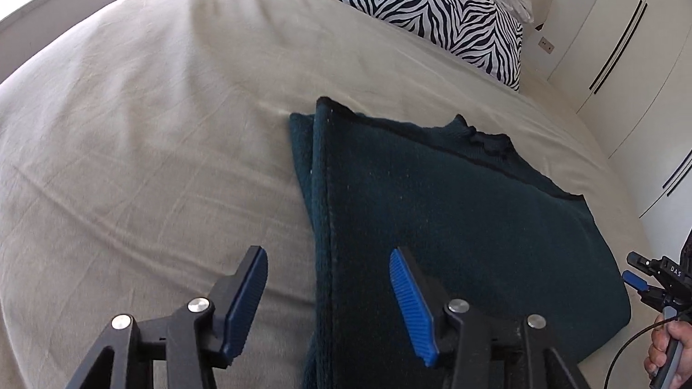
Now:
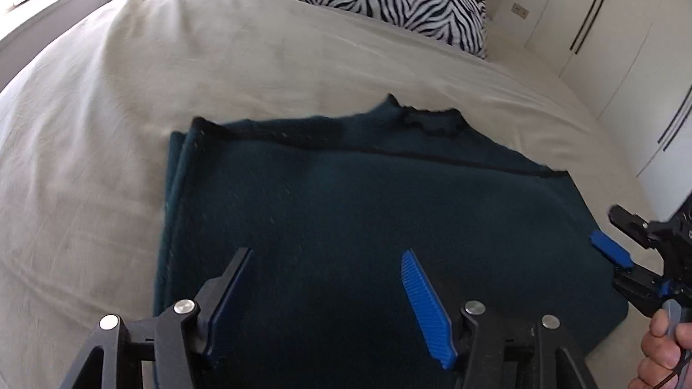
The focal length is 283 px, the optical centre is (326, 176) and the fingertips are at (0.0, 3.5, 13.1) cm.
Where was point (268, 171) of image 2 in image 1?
[390, 160]
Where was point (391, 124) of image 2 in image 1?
[462, 140]
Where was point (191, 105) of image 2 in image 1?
[298, 92]
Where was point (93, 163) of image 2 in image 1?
[205, 127]
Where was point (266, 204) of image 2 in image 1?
[394, 185]
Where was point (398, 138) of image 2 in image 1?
[469, 152]
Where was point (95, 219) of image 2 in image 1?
[219, 185]
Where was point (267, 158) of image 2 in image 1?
[387, 144]
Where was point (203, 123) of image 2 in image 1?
[332, 103]
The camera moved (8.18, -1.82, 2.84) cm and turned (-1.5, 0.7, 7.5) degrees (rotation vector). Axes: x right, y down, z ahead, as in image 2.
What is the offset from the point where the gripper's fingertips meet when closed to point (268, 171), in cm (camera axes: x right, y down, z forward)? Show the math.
Same point in image 1: (390, 160)
Lens distortion: small
Corrected for the turn = (390, 160) rotated by (1.5, -0.7, -7.5) degrees = (383, 145)
Disparity in x = 383 − 268 = 115 px
Pixels from centre = 383 − 326 = 57 px
Depth = (focal length × move right − pixels from centre × move ahead) ÷ disparity = (283 × 8.18 − 57 × 2.84) ÷ 115 = (2314.94 − 161.88) ÷ 115 = 2153.06 ÷ 115 = 18.7 cm
Right of the camera = (x − centre x) × depth ÷ focal length = (268 − 326) × 18.7 ÷ 283 = -3.8 cm
Down from the camera = (y − centre y) × depth ÷ focal length = (171 − 176) × 18.7 ÷ 283 = -0.3 cm
Offset = (right, down, depth) − fingertips = (-3.8, -0.3, 18.7) − (0.0, 3.5, 13.1) = (-3.8, -3.8, 5.6) cm
If I closed now, would that point be between the fingertips? no
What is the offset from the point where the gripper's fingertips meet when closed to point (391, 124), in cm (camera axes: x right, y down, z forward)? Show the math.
Same point in image 1: (462, 140)
Lens distortion: too large to triangulate
Depth by eye ≈ 27.0 cm
Right of the camera ≈ 6.5 cm
Down from the camera ≈ -5.1 cm
Offset = (right, down, depth) − fingertips = (6.5, -5.1, 27.0) − (0.0, 3.5, 13.1) = (6.5, -8.6, 13.9) cm
If I closed now, would that point be between the fingertips? no
